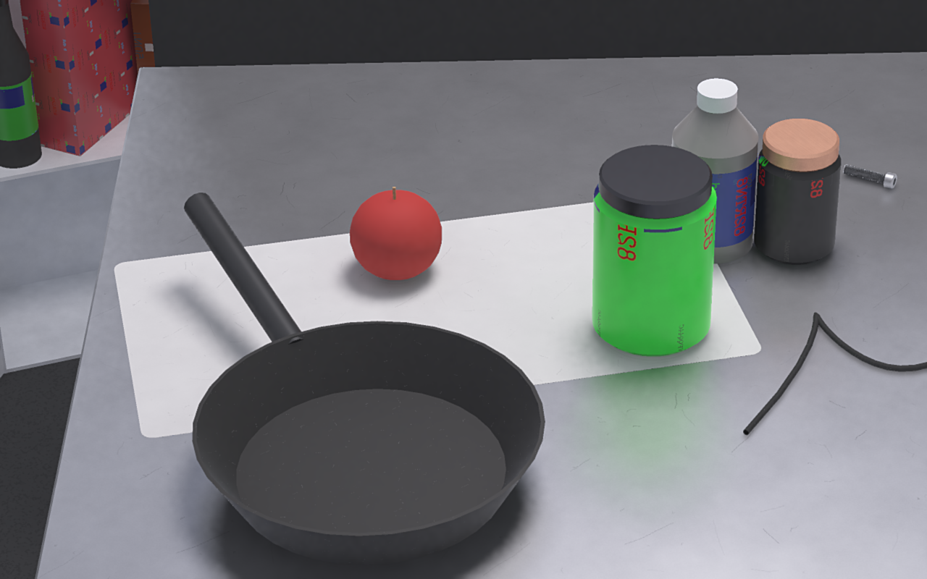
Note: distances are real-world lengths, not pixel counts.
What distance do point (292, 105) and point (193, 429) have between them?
1.700ft

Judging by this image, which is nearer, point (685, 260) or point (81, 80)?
point (685, 260)

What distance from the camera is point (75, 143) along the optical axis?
307.1 centimetres

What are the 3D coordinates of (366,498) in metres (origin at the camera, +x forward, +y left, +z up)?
(1.694, 0.066, -0.142)

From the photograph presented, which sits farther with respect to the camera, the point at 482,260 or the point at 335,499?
the point at 482,260

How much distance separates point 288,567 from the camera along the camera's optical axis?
164.3 centimetres

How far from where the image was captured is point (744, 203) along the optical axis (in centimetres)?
190.8

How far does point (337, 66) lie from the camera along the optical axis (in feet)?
7.215

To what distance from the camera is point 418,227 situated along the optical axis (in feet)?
6.173

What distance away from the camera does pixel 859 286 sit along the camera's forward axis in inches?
74.84

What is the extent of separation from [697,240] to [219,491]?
0.393 meters

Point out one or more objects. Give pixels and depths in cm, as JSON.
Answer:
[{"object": "bolt", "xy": [872, 176], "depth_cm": 201.7}]

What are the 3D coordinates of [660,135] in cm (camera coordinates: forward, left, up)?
(209.1, -16.5, 12.9)

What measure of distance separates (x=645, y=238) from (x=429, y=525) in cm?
28.9

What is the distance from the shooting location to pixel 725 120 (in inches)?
73.91

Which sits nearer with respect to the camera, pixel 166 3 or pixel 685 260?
pixel 685 260

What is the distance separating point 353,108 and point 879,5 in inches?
21.68

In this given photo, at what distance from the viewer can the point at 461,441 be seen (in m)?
1.743
